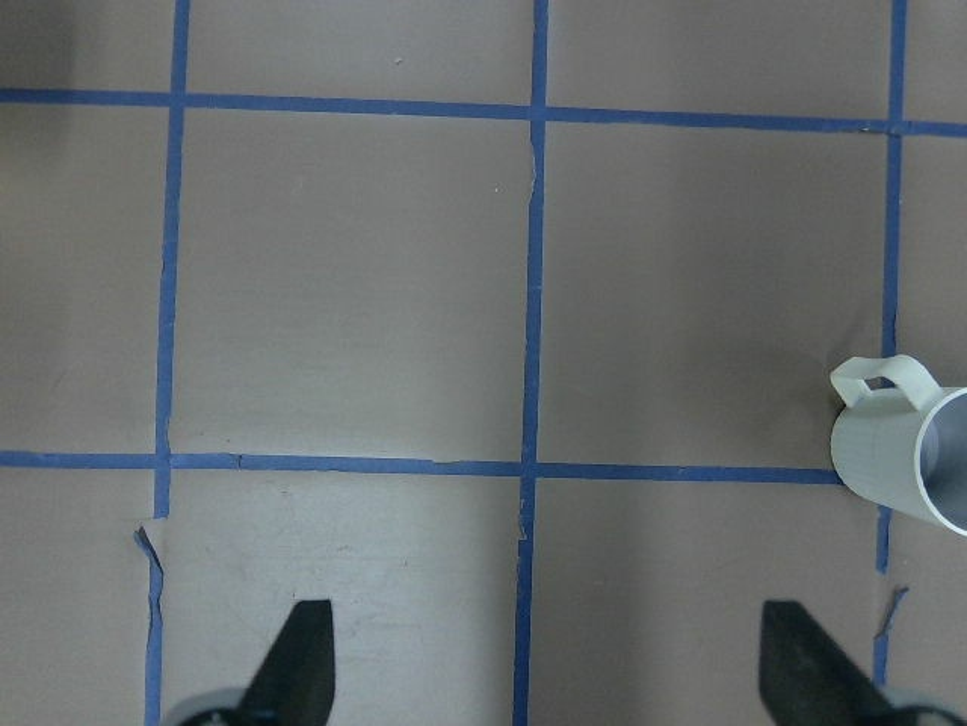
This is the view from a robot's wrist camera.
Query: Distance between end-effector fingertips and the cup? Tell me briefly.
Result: Distance from the fingertips to the cup: 322 mm.
